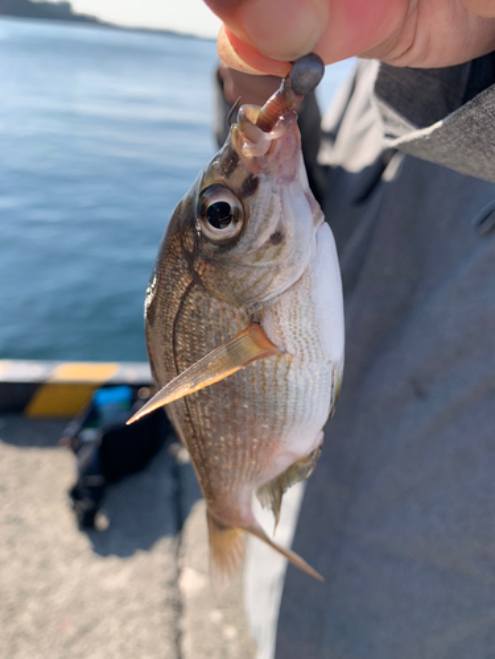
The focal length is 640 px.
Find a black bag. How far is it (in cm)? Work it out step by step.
Pixel: (111, 444)
Opposite edges: (75, 514), (141, 388)
Size in the image = sqrt((141 - 75)^2 + (514 - 388)^2) = 142 px
True size: about 30.0 cm
Distance from the camera = focal length * true size / size in the image = 640 * 30.0 / 142 = 135.2 cm
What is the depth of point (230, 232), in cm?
53.5
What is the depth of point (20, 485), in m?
1.34
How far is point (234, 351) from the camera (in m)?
0.51
